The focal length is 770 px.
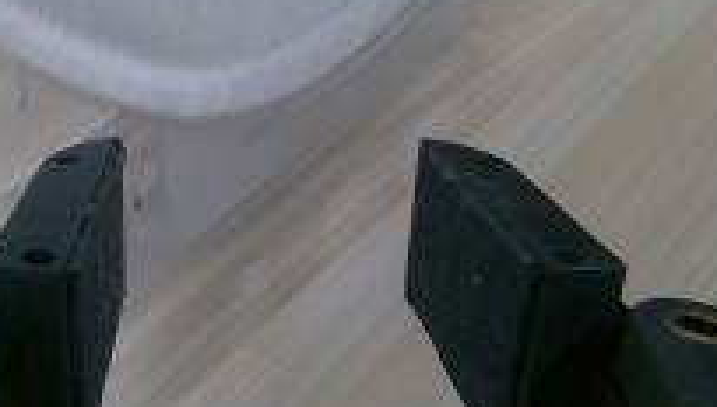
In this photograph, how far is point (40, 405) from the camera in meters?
0.08

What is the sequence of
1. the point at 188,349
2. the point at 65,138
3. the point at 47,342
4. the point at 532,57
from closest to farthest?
the point at 47,342
the point at 188,349
the point at 65,138
the point at 532,57

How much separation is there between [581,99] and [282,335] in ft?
0.46

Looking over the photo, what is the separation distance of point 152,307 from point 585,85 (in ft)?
0.56

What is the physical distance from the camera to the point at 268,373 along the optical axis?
20.5 centimetres

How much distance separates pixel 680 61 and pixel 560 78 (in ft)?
0.15

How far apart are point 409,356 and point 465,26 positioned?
14.1 cm

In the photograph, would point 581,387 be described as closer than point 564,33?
Yes

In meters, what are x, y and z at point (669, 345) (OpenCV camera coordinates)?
(0.028, 0.013, 0.077)

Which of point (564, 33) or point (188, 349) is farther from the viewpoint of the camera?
point (564, 33)

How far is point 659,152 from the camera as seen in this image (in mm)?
268

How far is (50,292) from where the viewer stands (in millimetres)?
73

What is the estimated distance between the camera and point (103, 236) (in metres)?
0.09

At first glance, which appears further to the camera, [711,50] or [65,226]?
[711,50]

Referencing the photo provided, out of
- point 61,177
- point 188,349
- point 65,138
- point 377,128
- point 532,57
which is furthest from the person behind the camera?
point 532,57

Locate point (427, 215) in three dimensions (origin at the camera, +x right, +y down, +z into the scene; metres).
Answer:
(0.009, 0.002, 0.109)

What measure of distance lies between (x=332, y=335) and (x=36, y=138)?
118mm

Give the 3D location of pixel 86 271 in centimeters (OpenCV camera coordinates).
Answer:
(-2.9, 0.7, 7.8)

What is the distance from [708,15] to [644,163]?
0.287 feet

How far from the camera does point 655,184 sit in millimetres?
259

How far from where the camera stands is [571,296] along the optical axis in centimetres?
8.3

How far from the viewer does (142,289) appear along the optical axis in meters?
0.21

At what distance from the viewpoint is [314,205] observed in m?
0.24
